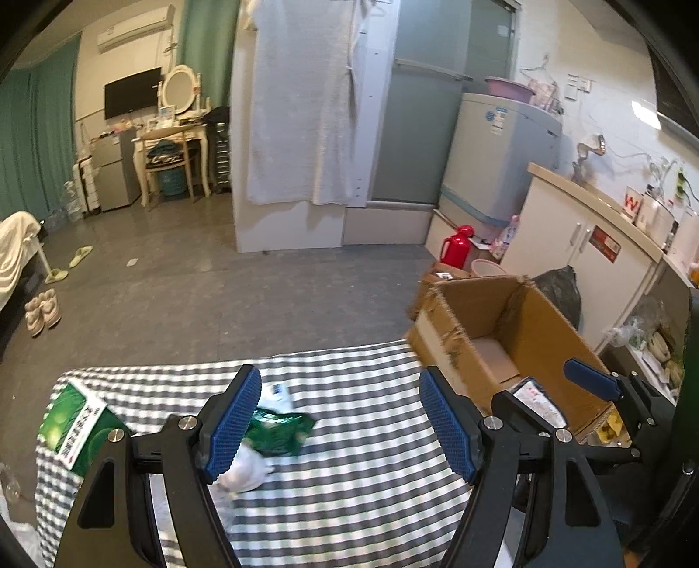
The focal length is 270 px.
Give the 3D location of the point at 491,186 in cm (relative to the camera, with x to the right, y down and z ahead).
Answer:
(72.4, -54.0, 105.3)

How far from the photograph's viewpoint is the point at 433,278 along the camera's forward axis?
3.359 ft

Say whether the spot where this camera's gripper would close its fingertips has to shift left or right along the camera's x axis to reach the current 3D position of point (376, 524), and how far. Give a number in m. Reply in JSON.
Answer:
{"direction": "right", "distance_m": 0.037}

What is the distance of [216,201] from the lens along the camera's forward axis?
6.672ft

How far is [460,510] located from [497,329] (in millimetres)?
350

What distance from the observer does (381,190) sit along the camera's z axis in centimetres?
145.6

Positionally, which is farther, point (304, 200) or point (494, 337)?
point (304, 200)

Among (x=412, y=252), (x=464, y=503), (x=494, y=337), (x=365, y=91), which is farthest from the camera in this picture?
(x=412, y=252)

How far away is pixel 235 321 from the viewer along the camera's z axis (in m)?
1.052

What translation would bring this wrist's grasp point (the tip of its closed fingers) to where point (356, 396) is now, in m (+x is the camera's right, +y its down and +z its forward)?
(0.020, 0.079, 0.172)

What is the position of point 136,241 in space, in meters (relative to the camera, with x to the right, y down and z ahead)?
(-1.436, -0.415, 1.489)

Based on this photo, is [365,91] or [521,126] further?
[365,91]

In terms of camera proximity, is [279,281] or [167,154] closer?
[279,281]

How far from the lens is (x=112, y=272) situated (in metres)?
1.208

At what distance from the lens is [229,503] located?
0.193 meters

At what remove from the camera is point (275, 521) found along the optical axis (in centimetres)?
18.7

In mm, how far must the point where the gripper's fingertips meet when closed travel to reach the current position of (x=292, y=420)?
134

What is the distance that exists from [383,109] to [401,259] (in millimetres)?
871

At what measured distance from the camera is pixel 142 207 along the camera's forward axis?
196.0cm

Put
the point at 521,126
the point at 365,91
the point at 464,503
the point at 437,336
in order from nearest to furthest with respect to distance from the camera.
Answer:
the point at 464,503 < the point at 437,336 < the point at 521,126 < the point at 365,91

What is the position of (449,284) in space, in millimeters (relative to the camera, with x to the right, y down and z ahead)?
(145, -20, 334)

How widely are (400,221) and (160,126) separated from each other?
2.233 meters

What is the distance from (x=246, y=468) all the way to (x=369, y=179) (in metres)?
1.461

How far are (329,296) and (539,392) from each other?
3.317 feet

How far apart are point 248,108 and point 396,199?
97.8 centimetres

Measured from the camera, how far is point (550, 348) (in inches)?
13.27

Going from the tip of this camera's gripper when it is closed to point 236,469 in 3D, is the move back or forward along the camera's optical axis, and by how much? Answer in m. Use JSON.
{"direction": "forward", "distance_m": 0.051}
